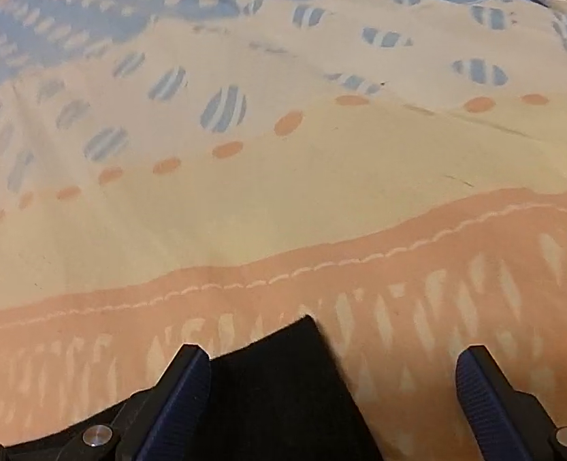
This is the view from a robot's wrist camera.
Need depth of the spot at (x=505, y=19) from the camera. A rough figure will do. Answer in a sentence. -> It's 0.26 m away.
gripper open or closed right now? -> It's open, with a clear gap between the two fingers.
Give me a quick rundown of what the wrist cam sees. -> Patterned fabric with orange, cream, white and blue areas fills the background, with striped oval marks toward the top. A black piece that looks like cloth pokes in from the bottom with one corner pointing up. Two dark gripper fingers show at the bottom edge.
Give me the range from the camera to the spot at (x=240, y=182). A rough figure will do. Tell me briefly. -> Depth: 0.21 m.
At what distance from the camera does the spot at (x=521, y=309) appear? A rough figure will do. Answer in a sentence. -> I'd estimate 0.13 m.
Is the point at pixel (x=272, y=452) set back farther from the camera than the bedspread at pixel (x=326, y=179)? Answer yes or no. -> No.
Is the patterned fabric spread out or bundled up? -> It's spread out, with some gentle wrinkles.
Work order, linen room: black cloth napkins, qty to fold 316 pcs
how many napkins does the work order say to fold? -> The work order says 316 pcs.
